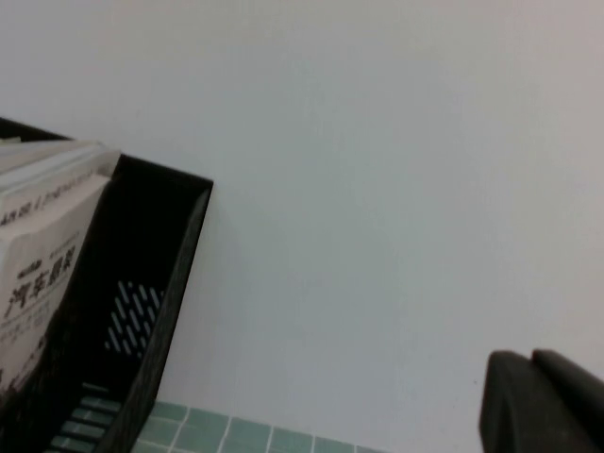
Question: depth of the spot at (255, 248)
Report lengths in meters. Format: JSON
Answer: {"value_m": 0.544}

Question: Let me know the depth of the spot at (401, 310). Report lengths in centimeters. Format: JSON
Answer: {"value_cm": 55.1}

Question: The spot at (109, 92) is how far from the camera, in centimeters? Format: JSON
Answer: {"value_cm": 51.0}

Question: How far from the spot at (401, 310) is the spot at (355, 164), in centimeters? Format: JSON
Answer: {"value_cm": 15.0}

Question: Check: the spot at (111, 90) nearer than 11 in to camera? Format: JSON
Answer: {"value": false}

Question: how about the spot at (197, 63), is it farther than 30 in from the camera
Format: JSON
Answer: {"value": false}

